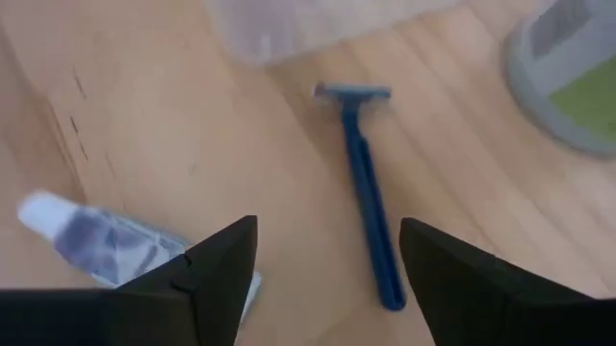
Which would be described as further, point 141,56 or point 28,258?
point 141,56

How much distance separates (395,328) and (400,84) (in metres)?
0.13

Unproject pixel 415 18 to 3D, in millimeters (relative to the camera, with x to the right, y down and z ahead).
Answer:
(70, -100, 199)

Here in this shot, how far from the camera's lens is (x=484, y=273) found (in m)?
0.07

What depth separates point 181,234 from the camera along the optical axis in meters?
0.15

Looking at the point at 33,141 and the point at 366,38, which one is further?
the point at 366,38

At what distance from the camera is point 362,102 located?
17.2 centimetres

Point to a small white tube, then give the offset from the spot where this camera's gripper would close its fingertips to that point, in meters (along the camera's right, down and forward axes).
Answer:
[91,239], offset (-0.099, 0.008, 0.019)

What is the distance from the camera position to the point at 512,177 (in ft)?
0.57

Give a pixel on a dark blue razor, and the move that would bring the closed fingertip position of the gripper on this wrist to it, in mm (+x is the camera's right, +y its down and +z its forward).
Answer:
(371,208), offset (22, -2, 46)

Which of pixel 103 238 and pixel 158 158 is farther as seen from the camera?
pixel 158 158

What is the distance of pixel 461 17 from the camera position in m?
0.20

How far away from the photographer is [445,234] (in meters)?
0.09

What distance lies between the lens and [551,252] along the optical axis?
163 mm

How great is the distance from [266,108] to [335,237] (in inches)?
3.08

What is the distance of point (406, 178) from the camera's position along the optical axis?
0.17m

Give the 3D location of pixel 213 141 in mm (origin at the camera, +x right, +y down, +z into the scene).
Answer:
(-48, -17, 163)

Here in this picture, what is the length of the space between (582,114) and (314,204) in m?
0.14

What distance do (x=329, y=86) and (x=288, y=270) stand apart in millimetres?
99
